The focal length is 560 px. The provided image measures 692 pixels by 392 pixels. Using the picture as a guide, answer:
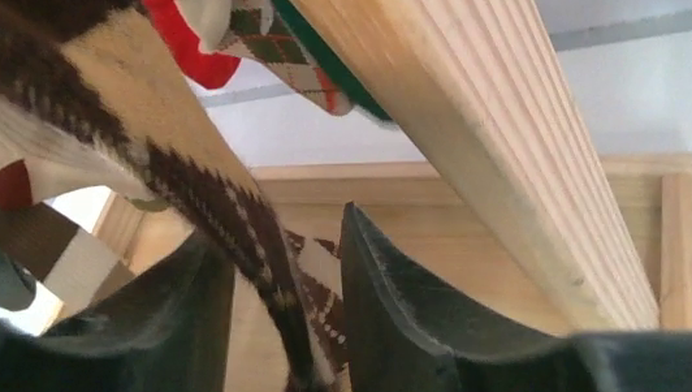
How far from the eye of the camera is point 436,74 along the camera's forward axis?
0.092 m

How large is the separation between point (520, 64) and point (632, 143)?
13.22 inches

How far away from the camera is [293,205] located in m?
0.530

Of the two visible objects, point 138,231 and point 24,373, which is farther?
point 138,231

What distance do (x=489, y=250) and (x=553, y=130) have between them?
0.934ft

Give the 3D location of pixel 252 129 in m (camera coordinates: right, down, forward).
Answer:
(-0.109, -0.078, 0.642)

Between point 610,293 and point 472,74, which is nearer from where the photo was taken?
point 472,74

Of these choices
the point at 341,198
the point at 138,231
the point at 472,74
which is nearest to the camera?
the point at 472,74

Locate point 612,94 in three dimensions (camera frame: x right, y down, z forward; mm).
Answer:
(204, -79, 445)

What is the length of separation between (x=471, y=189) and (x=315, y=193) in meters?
0.385

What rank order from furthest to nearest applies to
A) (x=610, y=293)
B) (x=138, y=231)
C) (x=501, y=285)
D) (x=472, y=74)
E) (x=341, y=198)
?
(x=138, y=231) > (x=341, y=198) > (x=501, y=285) > (x=610, y=293) > (x=472, y=74)

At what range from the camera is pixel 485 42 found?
0.353 feet

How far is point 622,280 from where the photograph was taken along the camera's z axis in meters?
0.214

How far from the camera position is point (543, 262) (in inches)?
6.01

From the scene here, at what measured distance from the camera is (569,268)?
15.6cm

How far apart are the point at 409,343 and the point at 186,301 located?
1.44 inches

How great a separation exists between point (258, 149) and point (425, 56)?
0.547m

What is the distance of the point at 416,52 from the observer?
87 mm

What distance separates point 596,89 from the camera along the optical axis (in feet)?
1.490

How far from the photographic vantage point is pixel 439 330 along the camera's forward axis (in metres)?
0.075

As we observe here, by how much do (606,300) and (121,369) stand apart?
6.96 inches

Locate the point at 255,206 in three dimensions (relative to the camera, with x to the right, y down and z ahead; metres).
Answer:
(-0.017, 0.002, 0.103)

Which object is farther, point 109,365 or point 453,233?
point 453,233
